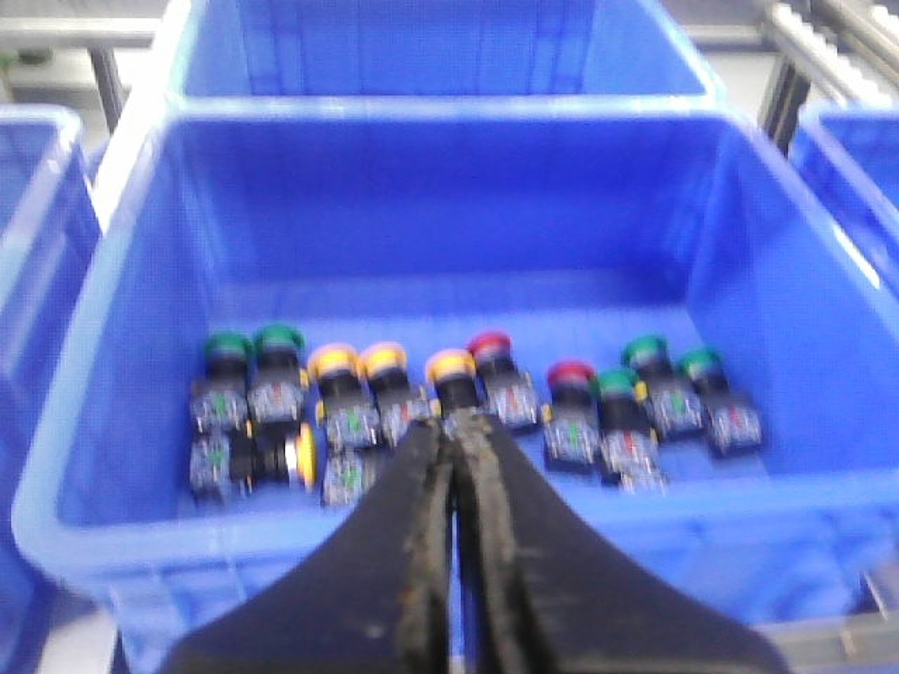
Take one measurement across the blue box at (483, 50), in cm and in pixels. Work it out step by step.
Real size ≈ 42.6 cm
Endpoints: (177, 46), (697, 53)
Size in the image = √((697 − 177)² + (53 − 46)²) = 520 px
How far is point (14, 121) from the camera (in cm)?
45.4
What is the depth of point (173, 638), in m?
0.33
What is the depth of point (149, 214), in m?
0.41
